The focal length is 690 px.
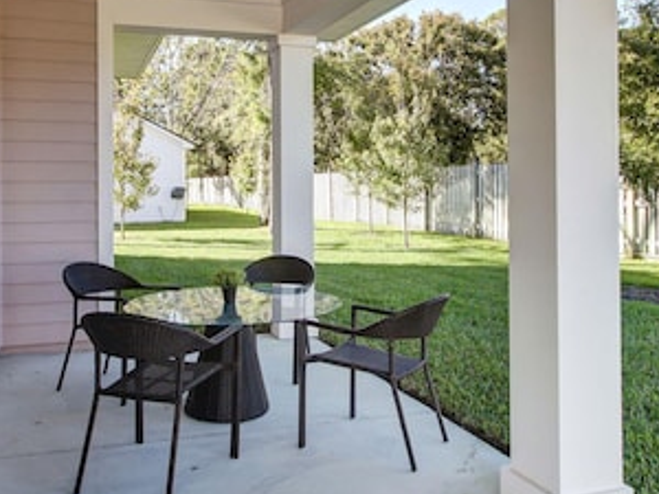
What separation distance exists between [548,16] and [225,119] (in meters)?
23.4

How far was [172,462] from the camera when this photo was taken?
8.58 ft

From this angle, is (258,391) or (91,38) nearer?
(258,391)

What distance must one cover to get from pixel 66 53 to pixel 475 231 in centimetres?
942

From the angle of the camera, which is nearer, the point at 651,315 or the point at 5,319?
the point at 5,319

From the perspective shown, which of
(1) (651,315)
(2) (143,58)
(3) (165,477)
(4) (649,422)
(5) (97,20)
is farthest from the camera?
(2) (143,58)

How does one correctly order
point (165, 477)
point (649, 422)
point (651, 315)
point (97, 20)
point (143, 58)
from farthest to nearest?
point (143, 58)
point (651, 315)
point (97, 20)
point (649, 422)
point (165, 477)

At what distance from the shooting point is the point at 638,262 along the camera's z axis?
354 inches

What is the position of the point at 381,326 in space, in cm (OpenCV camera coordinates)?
(21, 32, 291)

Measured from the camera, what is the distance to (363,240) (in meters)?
12.9

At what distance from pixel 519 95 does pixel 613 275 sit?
0.71 m

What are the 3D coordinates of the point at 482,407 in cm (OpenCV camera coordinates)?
(80, 84, 381)

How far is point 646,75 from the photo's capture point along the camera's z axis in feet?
20.4

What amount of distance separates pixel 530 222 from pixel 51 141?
361 cm

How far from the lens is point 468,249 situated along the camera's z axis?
1118 centimetres

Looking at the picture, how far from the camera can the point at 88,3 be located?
4779 mm

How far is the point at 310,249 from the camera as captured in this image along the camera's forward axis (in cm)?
538

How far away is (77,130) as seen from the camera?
4.86 meters

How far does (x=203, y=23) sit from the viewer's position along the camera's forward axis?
196 inches

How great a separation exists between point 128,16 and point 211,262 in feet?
18.5

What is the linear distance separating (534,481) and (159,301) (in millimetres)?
2020

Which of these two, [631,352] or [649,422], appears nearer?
[649,422]

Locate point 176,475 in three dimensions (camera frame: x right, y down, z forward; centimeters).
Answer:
(-65, 95, 296)
